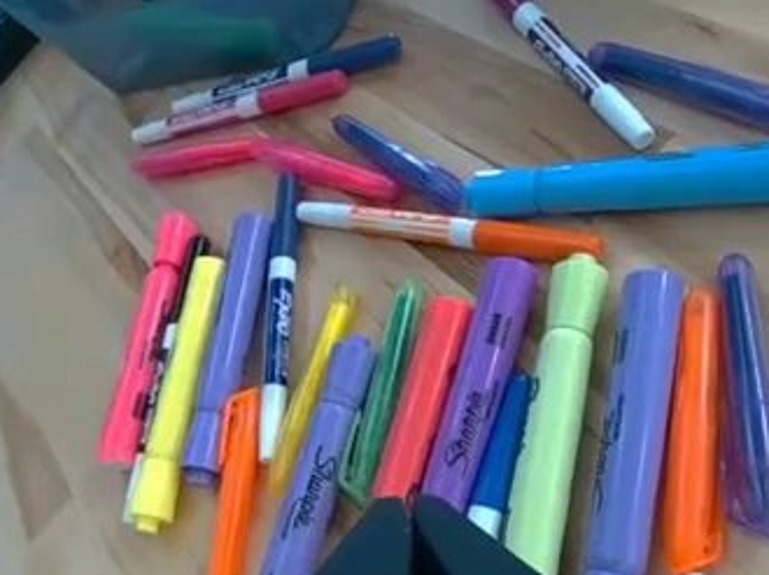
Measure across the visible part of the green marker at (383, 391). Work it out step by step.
Actual size ~ 8.5 cm
Edges: (351, 498), (416, 284)
Apparent size = sqrt((416 - 351)**2 + (498 - 284)**2) = 224 px
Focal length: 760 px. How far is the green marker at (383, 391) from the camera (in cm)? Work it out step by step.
Depth = focal length * actual size / apparent size = 760 * 8.5 / 224 = 28.8 cm
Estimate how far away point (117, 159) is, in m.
0.430
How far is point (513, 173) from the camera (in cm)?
27.3
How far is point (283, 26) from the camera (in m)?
0.359
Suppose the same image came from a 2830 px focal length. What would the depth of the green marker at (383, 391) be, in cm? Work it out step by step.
Depth = focal length * actual size / apparent size = 2830 * 8.5 / 224 = 107.4 cm
